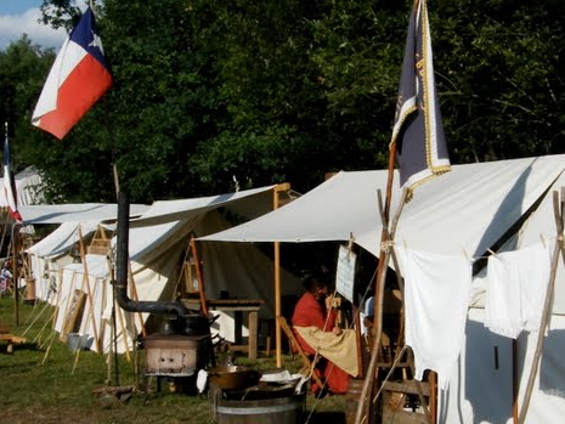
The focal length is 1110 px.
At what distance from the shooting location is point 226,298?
16207 mm

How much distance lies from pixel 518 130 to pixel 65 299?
26.9 ft

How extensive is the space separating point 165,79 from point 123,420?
15113 millimetres

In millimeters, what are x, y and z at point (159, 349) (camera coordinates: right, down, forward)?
(-1325, 1497, 12323)

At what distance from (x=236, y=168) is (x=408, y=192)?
17.6 m

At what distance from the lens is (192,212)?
15583 millimetres

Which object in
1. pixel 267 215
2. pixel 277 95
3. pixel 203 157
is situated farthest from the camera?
pixel 203 157

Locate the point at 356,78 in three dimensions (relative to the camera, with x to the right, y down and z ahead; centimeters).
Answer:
(111, -199, 1661)

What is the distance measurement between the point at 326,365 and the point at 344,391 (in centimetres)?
66

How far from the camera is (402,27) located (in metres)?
16.9

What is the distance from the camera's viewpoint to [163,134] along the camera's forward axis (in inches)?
1006

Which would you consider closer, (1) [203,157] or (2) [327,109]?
(2) [327,109]

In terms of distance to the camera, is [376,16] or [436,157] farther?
[376,16]

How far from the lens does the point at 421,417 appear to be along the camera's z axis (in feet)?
33.3

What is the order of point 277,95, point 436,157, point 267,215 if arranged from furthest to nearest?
point 277,95 → point 267,215 → point 436,157

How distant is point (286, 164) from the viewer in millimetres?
23867

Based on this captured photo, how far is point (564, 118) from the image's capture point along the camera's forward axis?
15.5 meters

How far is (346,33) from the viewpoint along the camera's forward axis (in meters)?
17.3

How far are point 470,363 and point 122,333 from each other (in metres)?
7.74

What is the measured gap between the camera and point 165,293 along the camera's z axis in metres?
16.3

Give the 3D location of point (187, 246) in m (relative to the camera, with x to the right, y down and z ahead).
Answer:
(-1.35, 0.49, 16.26)

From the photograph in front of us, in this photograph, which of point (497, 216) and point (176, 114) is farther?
point (176, 114)

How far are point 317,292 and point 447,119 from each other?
5.30m
